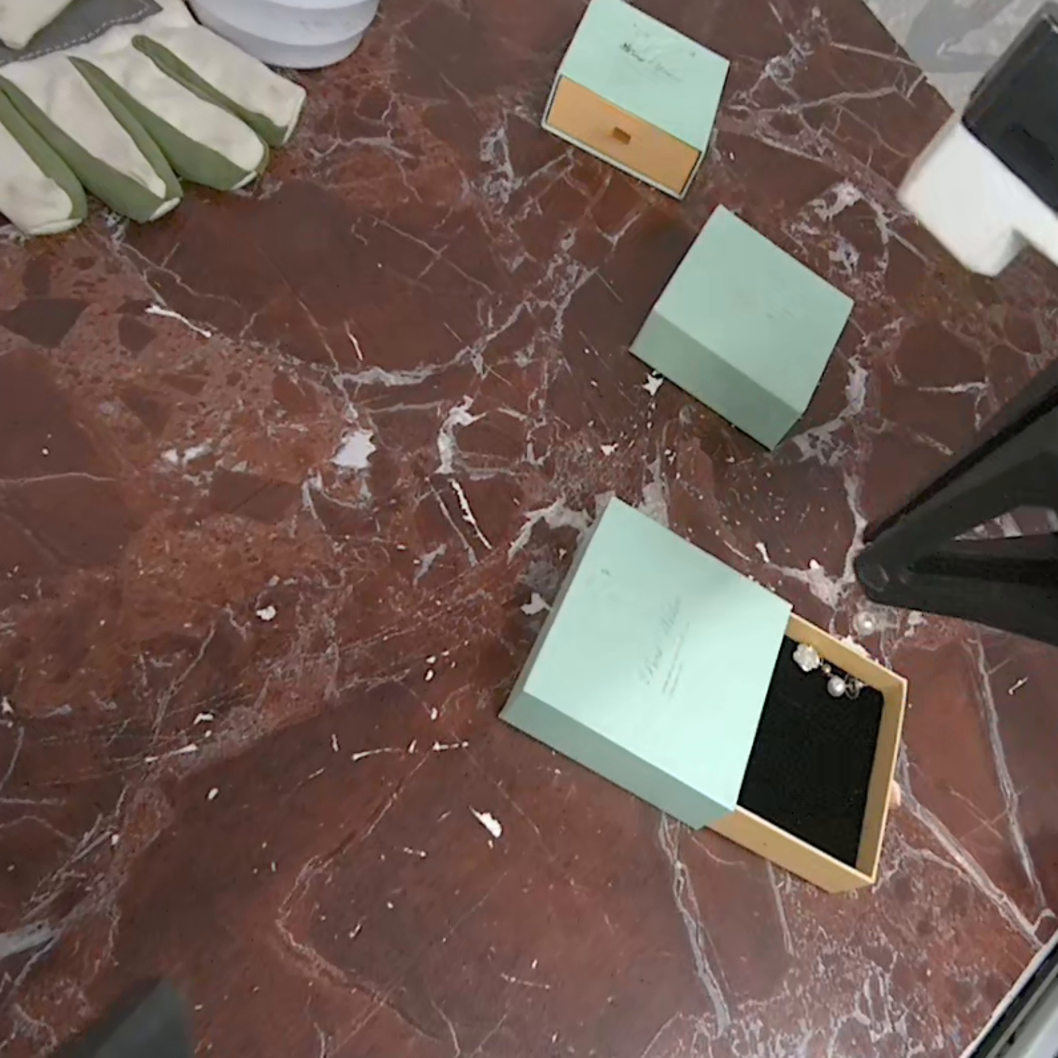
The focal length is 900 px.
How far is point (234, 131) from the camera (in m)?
0.41
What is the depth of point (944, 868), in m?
0.40
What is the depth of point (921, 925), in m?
0.39
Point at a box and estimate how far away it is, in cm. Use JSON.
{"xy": [636, 91], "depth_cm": 51.4}
